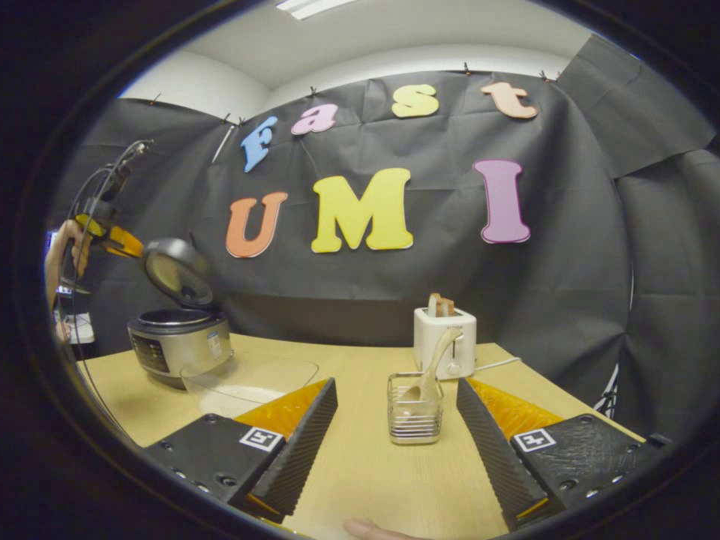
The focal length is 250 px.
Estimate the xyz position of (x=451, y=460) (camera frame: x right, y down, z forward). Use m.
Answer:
(0.100, 0.256, 0.191)

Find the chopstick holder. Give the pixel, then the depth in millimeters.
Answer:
(415, 409), 250 millimeters

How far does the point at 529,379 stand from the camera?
1.231 ft

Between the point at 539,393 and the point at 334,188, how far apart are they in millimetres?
874

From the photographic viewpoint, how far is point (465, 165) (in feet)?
2.153

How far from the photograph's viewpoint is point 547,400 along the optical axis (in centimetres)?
27.4

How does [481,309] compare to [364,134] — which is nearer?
[481,309]

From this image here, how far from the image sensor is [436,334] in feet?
1.468

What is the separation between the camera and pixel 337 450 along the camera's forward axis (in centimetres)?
23.5

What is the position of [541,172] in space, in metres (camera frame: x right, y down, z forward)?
(0.538, -0.364, 0.553)

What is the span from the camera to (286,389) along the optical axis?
0.426 meters

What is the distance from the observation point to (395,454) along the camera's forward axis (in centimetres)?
22.0

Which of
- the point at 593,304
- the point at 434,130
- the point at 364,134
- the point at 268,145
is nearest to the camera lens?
the point at 593,304

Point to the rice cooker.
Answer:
(177,341)

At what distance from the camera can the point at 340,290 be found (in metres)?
0.763

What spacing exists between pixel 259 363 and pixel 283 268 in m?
0.390

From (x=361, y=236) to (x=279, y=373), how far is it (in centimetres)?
50.1

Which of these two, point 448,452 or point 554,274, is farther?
point 554,274

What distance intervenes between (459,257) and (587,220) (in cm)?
44.6
